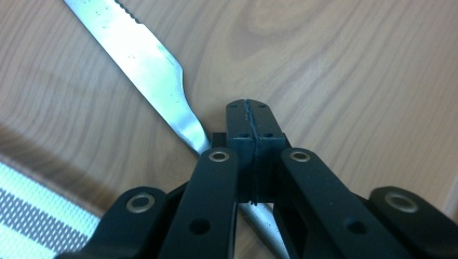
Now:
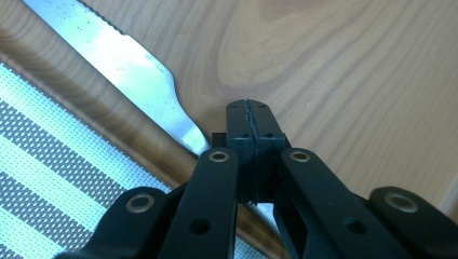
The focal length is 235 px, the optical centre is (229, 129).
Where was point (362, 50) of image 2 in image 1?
[339, 76]
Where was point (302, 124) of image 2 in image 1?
hidden
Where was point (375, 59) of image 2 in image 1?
[353, 85]
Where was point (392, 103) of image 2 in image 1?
[375, 126]
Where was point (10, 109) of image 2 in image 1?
out of view
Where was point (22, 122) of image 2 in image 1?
out of view
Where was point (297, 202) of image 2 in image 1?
on the gripper
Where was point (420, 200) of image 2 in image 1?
on the gripper
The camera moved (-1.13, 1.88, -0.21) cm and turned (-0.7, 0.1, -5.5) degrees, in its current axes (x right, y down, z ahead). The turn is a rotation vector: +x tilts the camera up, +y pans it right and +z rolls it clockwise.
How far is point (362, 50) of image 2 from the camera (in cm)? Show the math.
Same point in image 1: (339, 76)
Lens distortion: small
With the camera's turn undone = (339, 76) rotated by (0.7, -0.1, 5.5) degrees = (343, 84)
Disparity in y = 84 - 50 = 34 px
Pixels from centre = 84 - 129 = -45 px
Depth = (focal length * move down - pixels from centre * move ahead) / disparity = (235 * 1.88 - (-45) * (-0.21)) / 34 = (441.8 - 9.45) / 34 = 432.35 / 34 = 12.7 cm
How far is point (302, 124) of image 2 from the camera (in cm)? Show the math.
Same point in image 1: hidden, so can't triangulate
Estimated depth: about 11.6 cm
